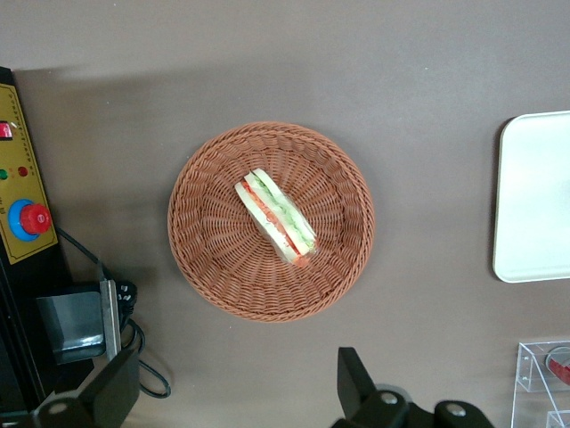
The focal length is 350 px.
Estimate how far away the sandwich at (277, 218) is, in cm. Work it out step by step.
Physical size ≈ 5.3 cm
Edge pixels: (261, 230), (295, 206)
Apparent size = √((295 − 261)² + (230 − 206)²) = 42 px
Distance from the camera = focal length × physical size / apparent size = 350 × 5.3 / 42 = 44.2 cm
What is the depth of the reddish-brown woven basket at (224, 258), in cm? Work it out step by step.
Physical size ≈ 28.8 cm
Edge pixels: (168, 222), (374, 222)
Apparent size = 374 − 168 = 206 px
Distance from the camera = focal length × physical size / apparent size = 350 × 28.8 / 206 = 48.9 cm
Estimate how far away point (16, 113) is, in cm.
46.8
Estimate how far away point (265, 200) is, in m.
0.452
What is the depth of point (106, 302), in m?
0.483
